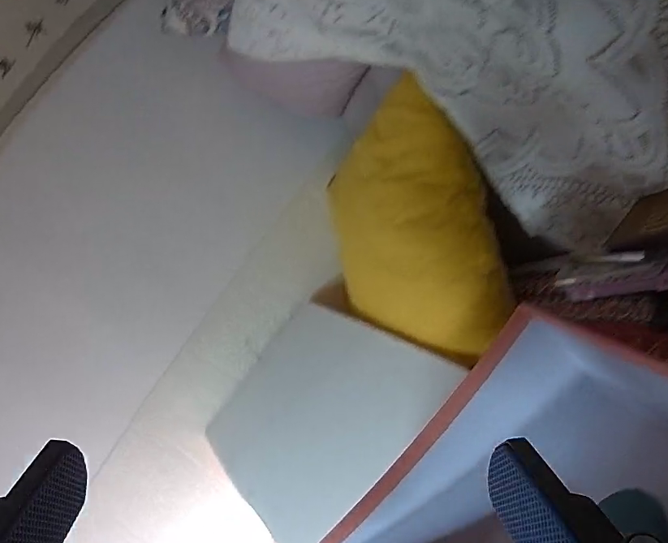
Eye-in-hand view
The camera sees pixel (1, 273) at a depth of 0.786 metres.
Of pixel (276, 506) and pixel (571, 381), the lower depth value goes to pixel (571, 381).
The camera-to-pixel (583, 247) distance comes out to 0.587 metres.
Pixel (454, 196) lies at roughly 0.605 metres from the camera.
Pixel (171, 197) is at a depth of 0.890 metres.
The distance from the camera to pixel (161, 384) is 0.850 metres.
